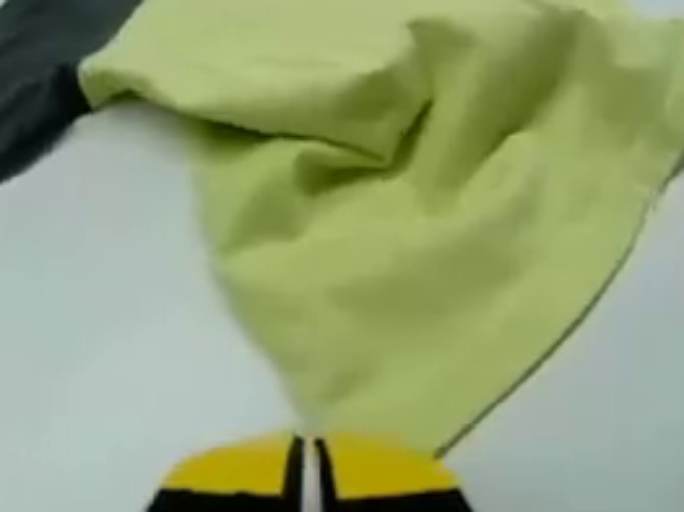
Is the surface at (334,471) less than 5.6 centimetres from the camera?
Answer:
no
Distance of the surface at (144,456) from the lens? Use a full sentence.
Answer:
The surface at (144,456) has a depth from the camera of 14.6 centimetres.
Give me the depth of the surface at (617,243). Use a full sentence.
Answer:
As far as I can tell, the surface at (617,243) is 20.5 centimetres from the camera.
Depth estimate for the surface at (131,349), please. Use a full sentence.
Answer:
As far as I can tell, the surface at (131,349) is 16.3 centimetres from the camera.
